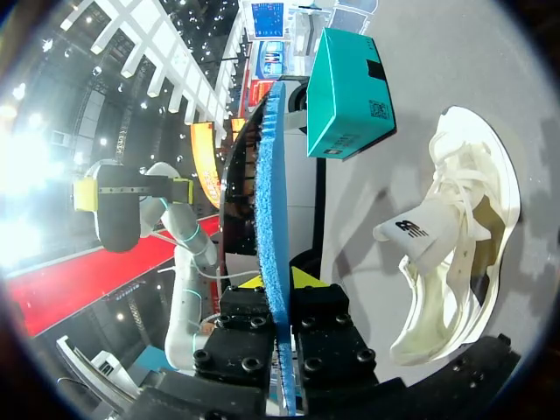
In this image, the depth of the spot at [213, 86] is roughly 5.71 metres.
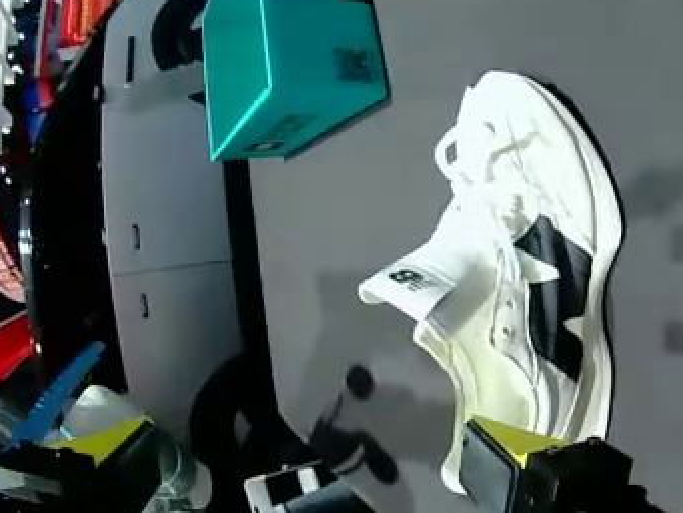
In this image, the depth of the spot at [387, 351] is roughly 0.54 metres.
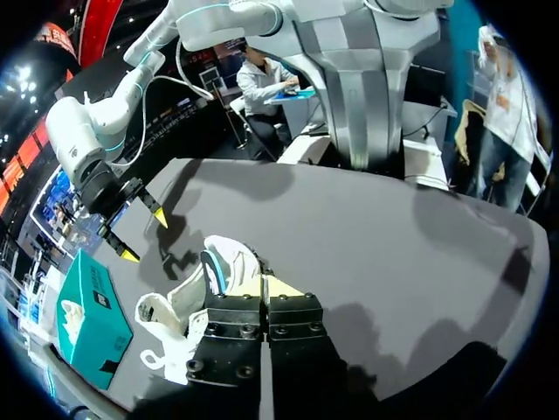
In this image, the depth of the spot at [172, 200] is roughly 0.58 metres.
